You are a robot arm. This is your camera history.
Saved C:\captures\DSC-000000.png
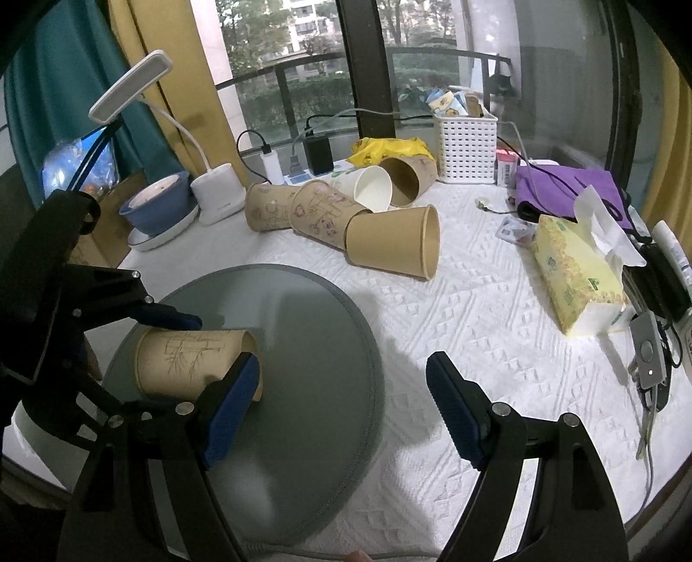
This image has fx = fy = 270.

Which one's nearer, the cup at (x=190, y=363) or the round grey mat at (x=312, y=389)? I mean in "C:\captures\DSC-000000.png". the cup
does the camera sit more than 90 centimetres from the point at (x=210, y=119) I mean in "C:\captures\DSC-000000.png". no
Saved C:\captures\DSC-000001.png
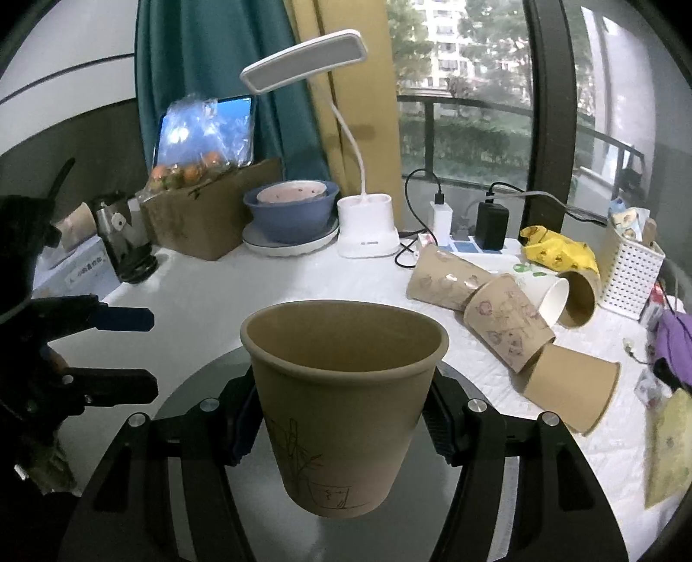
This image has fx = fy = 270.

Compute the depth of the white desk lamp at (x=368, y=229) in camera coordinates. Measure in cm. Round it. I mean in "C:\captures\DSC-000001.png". approximately 43 centimetres
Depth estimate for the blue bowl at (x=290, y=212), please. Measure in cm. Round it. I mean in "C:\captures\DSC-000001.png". approximately 38 centimetres
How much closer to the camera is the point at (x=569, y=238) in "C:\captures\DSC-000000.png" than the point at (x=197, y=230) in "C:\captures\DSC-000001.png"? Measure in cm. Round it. 21 centimetres
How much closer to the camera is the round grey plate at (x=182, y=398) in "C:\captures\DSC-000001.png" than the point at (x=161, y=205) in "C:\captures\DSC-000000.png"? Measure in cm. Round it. 17 centimetres
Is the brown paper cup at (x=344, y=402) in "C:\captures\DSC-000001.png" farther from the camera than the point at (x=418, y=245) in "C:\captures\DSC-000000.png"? no
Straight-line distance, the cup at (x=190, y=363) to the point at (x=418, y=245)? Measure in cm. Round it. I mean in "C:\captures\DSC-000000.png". approximately 19 centimetres
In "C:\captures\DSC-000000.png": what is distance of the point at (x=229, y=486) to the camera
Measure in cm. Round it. approximately 13 centimetres
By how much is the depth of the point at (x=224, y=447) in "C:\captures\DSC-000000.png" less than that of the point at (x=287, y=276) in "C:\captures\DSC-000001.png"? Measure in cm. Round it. 30 centimetres
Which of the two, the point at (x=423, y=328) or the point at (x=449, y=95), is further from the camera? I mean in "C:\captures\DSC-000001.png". the point at (x=449, y=95)
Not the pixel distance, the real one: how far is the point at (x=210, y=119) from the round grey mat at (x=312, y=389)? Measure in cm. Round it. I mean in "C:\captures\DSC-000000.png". approximately 47 centimetres
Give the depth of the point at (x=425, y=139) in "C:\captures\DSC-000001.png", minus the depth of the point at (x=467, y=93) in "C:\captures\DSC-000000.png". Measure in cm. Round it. 16 centimetres
